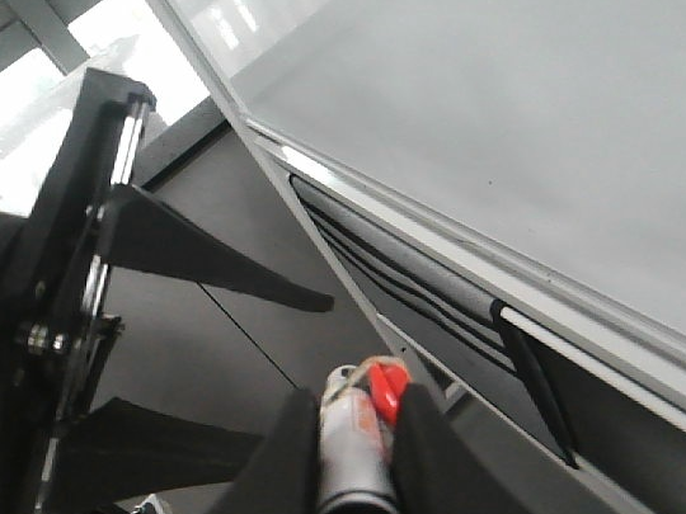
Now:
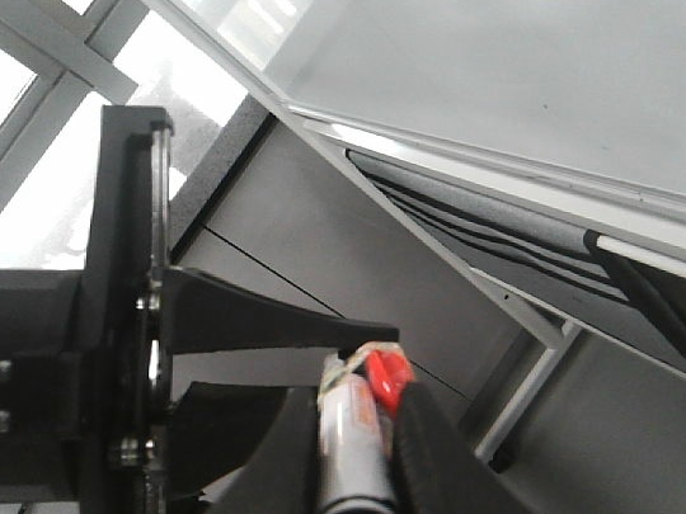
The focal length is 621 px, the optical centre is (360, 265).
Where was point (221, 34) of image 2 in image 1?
[199, 35]
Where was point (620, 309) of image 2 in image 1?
[506, 378]
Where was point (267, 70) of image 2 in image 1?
[233, 80]
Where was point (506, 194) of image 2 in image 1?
[432, 251]
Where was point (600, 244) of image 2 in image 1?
[503, 314]
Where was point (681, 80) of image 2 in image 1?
[605, 189]
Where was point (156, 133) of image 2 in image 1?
moved
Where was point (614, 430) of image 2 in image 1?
hidden
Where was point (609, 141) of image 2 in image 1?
[535, 225]
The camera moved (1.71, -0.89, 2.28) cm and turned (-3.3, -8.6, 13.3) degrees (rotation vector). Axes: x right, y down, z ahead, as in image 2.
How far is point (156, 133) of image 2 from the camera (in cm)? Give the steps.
In image 1: it moved, so can't triangulate
Depth by eye ≈ 19.1 cm
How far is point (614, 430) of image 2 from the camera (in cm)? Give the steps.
In image 1: hidden, so can't triangulate
Depth by eye ≈ 111.3 cm
